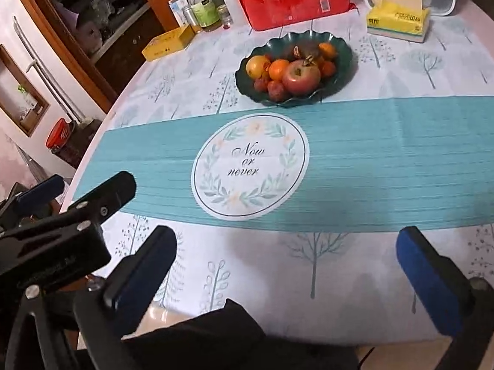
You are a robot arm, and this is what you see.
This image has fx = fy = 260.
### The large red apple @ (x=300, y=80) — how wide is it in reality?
Approximately 6.7cm.

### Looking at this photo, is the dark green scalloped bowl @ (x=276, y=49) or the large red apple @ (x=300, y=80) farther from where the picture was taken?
The dark green scalloped bowl.

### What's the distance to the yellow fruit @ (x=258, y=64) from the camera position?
Approximately 49.0cm.

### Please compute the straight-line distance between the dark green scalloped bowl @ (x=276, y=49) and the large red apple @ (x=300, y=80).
Approximately 19.9cm.

